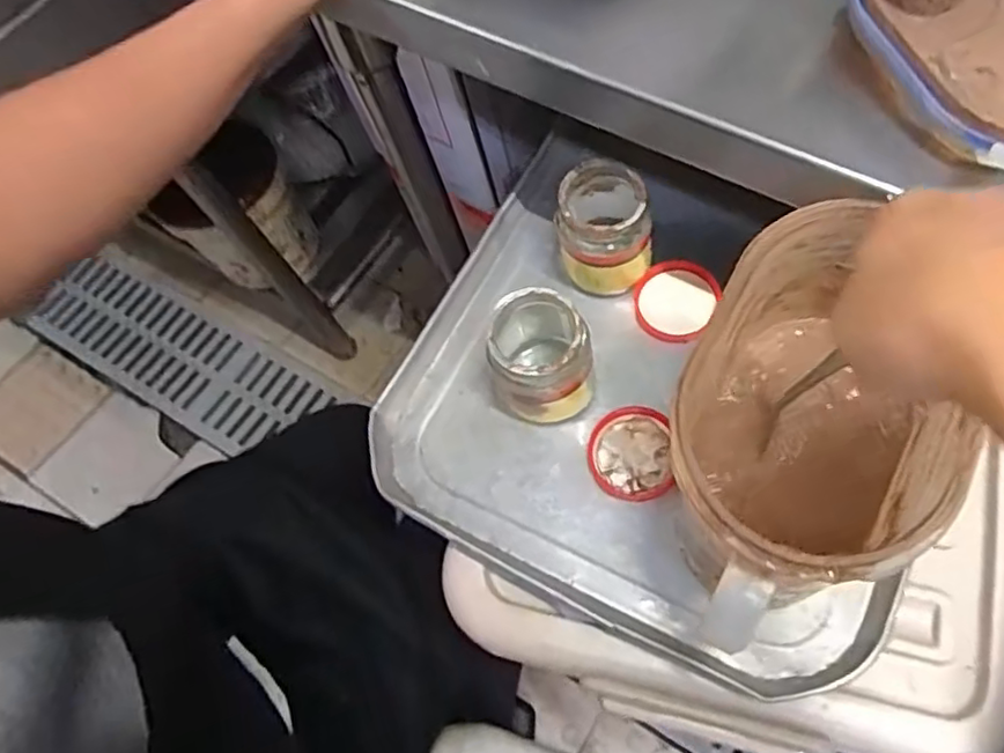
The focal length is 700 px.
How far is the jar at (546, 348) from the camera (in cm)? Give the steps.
Opposite edges: (540, 288), (540, 424)
Actual span ≈ 9.3 cm
Apparent span = 424 − 288 = 136 px
Depth = focal length × actual span ÷ apparent span = 700 × 9.3 ÷ 136 = 47.9 cm
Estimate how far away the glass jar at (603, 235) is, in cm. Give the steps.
Opposite edges: (603, 158), (603, 296)
Actual span ≈ 10.1 cm
Apparent span = 296 − 158 = 138 px
Depth = focal length × actual span ÷ apparent span = 700 × 10.1 ÷ 138 = 51.2 cm
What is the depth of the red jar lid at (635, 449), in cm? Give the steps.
Opposite edges: (629, 406), (629, 502)
Actual span ≈ 6.6 cm
Apparent span = 502 − 406 = 96 px
Depth = focal length × actual span ÷ apparent span = 700 × 6.6 ÷ 96 = 48.1 cm
